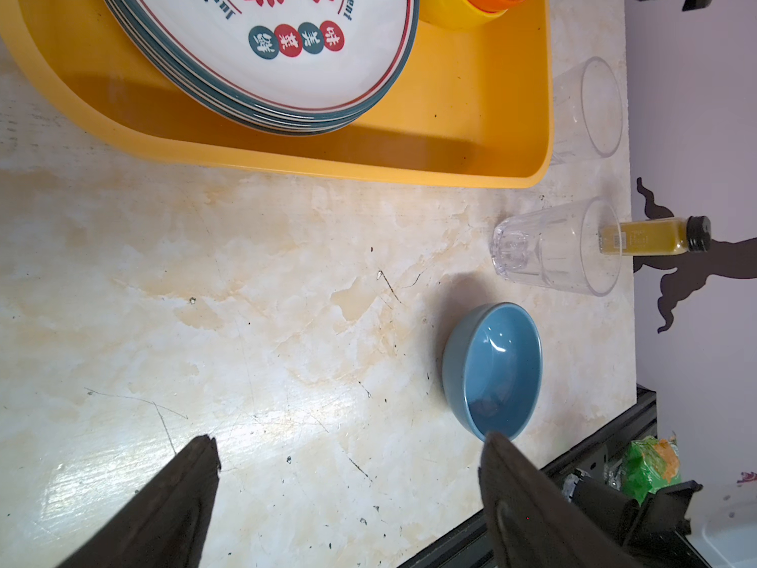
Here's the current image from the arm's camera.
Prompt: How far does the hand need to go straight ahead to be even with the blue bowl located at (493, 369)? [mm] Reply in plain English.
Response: The approach depth from the fingertips to the blue bowl located at (493, 369) is about 197 millimeters.

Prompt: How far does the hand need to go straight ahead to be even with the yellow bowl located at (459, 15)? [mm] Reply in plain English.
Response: The approach depth from the fingertips to the yellow bowl located at (459, 15) is about 255 millimeters.

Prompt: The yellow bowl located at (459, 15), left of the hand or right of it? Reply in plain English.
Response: Aligning the TCP with the yellow bowl located at (459, 15) requires a shift to the right.

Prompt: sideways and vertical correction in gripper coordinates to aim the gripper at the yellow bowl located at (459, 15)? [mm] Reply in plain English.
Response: To center the yellow bowl located at (459, 15) on the tool axis, the gripper moves 94 millimeters to the right and 130 millimeters up.

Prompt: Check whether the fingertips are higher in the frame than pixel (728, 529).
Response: Yes.

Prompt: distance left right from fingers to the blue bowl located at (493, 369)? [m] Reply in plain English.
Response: Measured left/right from the fingertips, the blue bowl located at (493, 369) sits 0.15 meters to the right.

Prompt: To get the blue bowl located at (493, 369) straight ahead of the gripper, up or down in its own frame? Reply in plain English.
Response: In the tool frame, pointing straight at the blue bowl located at (493, 369) requires the gripper to move down.

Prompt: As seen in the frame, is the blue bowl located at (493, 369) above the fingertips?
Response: Yes.

